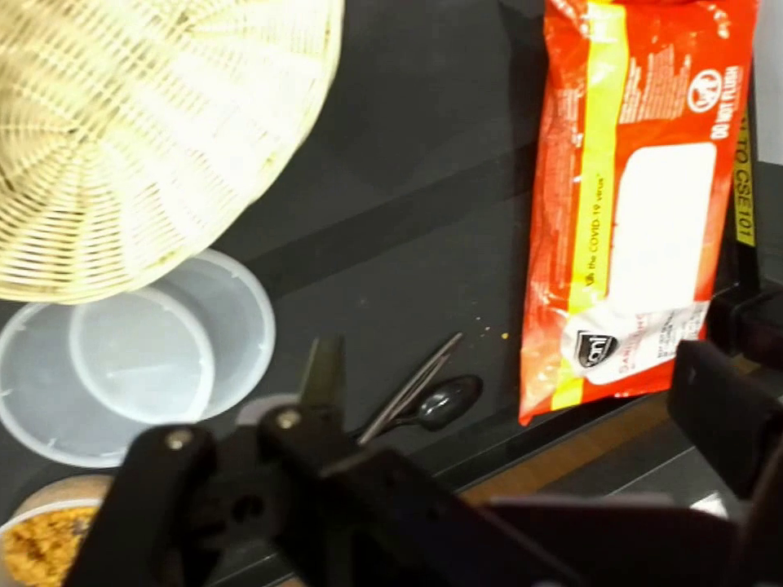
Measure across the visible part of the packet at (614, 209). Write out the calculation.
Real size ≈ 13.1 cm
Opposite edges: (533, 204), (725, 217)
Apparent size = √((725 - 533)² + (217 - 204)²) = 192 px
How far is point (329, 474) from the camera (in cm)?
9.2
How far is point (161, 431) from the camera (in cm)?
10.5
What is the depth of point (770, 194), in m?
0.557
